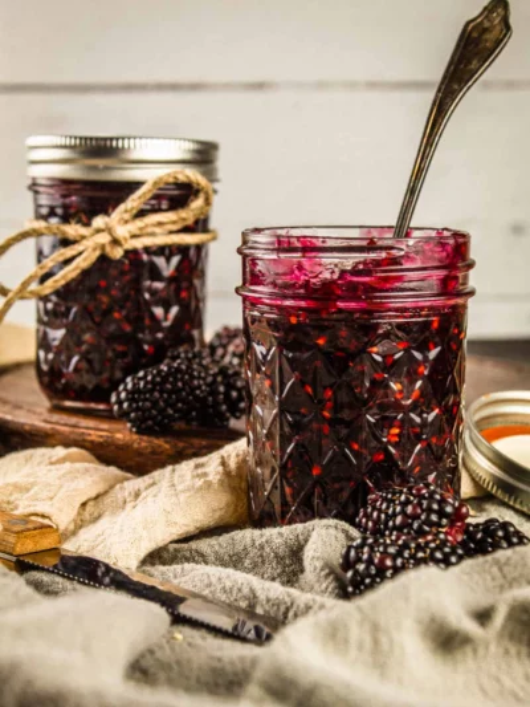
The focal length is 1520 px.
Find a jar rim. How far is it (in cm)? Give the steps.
Pixel: (349, 232)
Edges: (243, 232), (468, 235)
Apparent size = √((468 − 243)² + (235 − 232)²) = 225 px
Real size ≈ 7.1 cm
Depth = focal length × real size / apparent size = 1520 × 7.1 / 225 = 48.0 cm
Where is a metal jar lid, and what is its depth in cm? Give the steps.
Pixel: (117, 157)
Edges: (28, 157), (216, 157)
Apparent size = 216 − 28 = 188 px
Real size ≈ 6.6 cm
Depth = focal length × real size / apparent size = 1520 × 6.6 / 188 = 53.4 cm
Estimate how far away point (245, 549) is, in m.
0.445
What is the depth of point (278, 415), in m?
0.448
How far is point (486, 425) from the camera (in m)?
0.517
